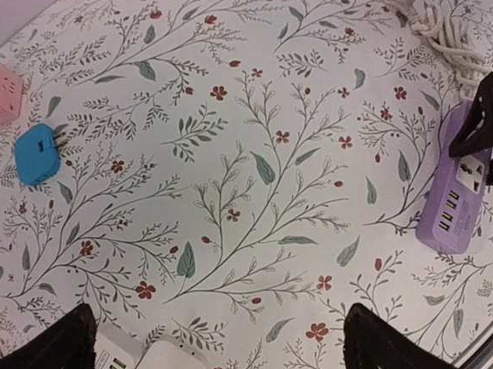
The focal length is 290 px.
Would the white universal socket at x=471, y=170 appear on the right or left if this photo were shown unmirrored? Answer: Right.
If the white universal socket at x=471, y=170 is the target, is a rightward correction in the camera view the wrong move? Answer: No.
In an image editor, if I drag the gripper horizontally until it overlaps the purple power strip at x=446, y=224, which direction, right or left, do I drag? Answer: Right.
